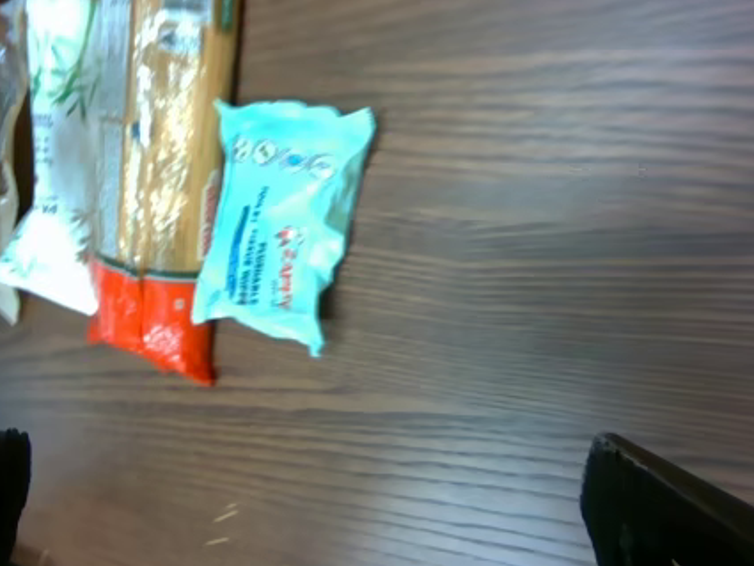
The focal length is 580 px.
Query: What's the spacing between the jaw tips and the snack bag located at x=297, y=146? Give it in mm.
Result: Measured from the fingertips, the snack bag located at x=297, y=146 is 209 millimetres away.
